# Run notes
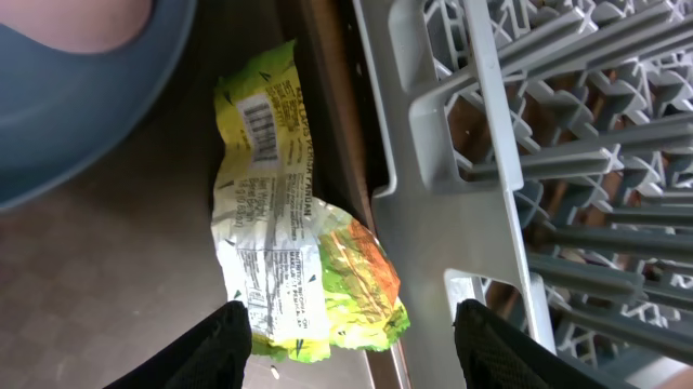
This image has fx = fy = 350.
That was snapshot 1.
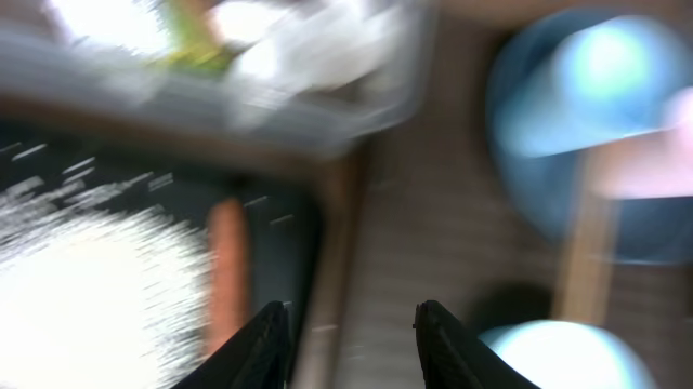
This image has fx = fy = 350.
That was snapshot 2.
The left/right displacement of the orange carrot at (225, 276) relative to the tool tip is 75 mm to the left.
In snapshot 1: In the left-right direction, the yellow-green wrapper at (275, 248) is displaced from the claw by 29 mm to the left.
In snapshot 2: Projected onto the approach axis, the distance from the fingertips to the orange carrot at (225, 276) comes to 101 mm.
